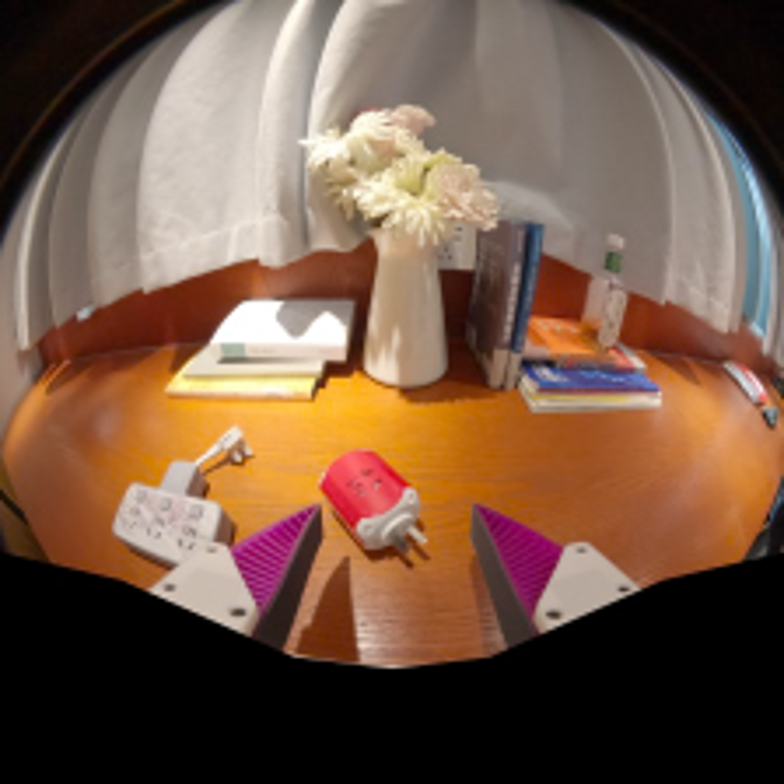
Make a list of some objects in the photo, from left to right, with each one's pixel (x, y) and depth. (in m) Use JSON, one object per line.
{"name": "white power strip", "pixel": [166, 526], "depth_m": 0.201}
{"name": "yellow book", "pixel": [183, 386], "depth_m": 0.418}
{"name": "white book", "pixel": [201, 365], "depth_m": 0.445}
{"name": "white book", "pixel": [292, 327], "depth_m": 0.452}
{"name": "white vase", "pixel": [404, 344], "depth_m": 0.410}
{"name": "white wall outlet", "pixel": [460, 250], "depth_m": 0.453}
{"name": "dark upright book", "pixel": [498, 253], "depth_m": 0.364}
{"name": "blue book", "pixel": [533, 232], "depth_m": 0.303}
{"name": "blue book", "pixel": [537, 376], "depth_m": 0.417}
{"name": "orange book", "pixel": [565, 341], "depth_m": 0.457}
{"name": "white power strip", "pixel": [582, 579], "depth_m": 0.071}
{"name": "clear glass bottle", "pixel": [603, 309], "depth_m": 0.394}

